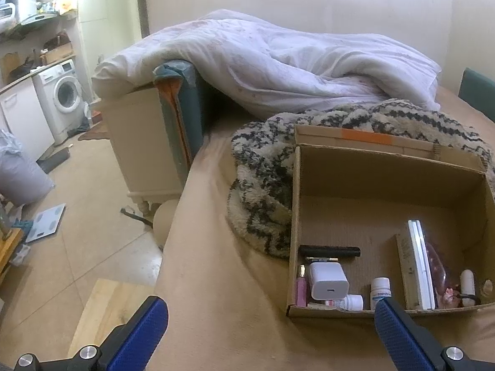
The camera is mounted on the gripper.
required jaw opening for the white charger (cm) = 4
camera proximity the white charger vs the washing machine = white charger
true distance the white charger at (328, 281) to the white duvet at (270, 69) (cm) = 49
